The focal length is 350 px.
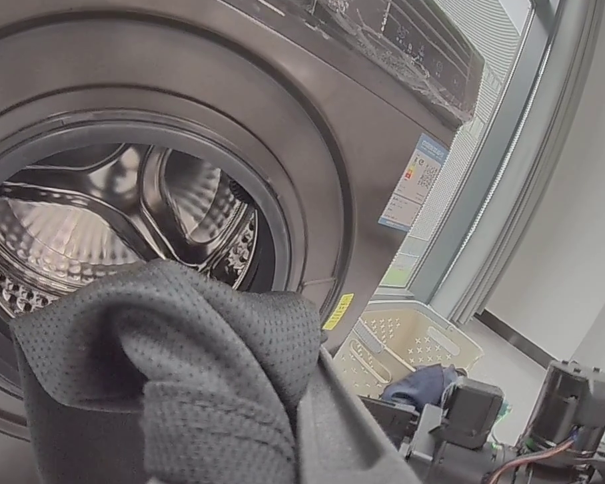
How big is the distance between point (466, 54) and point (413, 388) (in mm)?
554

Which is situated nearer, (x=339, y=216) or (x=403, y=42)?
(x=403, y=42)

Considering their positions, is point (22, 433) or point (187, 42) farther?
point (22, 433)

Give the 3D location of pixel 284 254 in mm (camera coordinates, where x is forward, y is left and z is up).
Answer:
(345, 18, -13)

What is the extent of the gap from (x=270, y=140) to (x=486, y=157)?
1988 mm

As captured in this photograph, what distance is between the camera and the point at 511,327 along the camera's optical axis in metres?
2.161

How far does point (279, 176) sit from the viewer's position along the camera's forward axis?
11.99 inches

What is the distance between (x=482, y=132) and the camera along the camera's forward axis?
185.5cm

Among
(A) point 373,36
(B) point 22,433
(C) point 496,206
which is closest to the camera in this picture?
(A) point 373,36

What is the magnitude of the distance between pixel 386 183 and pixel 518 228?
82.96 inches

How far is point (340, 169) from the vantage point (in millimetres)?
326

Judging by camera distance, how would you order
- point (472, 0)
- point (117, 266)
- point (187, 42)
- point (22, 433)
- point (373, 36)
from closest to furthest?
point (187, 42) < point (373, 36) < point (22, 433) < point (117, 266) < point (472, 0)

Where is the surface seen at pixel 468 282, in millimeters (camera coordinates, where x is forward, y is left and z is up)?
(1988, -978, -269)

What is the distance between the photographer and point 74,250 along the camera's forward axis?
0.513m

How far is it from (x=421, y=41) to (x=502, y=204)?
189.8 centimetres

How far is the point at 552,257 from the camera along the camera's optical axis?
79.10 inches

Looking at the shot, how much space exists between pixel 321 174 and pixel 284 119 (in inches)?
2.73

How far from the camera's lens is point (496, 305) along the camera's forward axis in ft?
7.383

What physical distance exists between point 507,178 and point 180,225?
192.3 cm

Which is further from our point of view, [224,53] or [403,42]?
[403,42]

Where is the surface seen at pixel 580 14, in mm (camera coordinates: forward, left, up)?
(1471, -1758, 1254)

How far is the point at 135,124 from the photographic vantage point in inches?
8.37

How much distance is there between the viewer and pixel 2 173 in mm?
182
